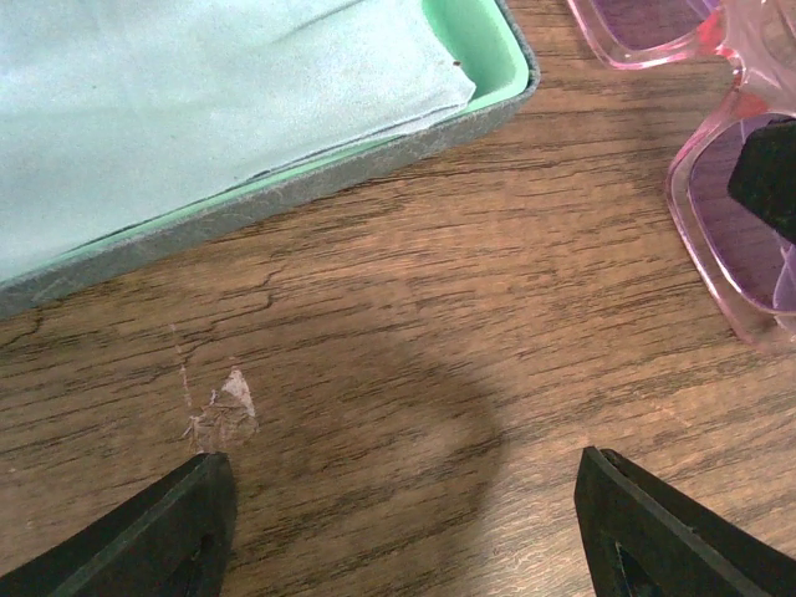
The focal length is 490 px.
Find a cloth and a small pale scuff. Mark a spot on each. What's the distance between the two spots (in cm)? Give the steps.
Cloth: at (142, 106), depth: about 10.8 cm
Small pale scuff: at (225, 423), depth: about 10.1 cm
Gap across the image: about 7.2 cm
Depth gap = 10.8 - 10.1 = 0.7 cm
Distance = sqrt(gap across the image^2 + depth gap^2) = sqrt(7.2^2 + 0.7^2) = 7.2 cm
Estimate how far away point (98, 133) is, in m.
0.104
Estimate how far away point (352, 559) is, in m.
0.102
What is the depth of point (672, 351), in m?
0.130
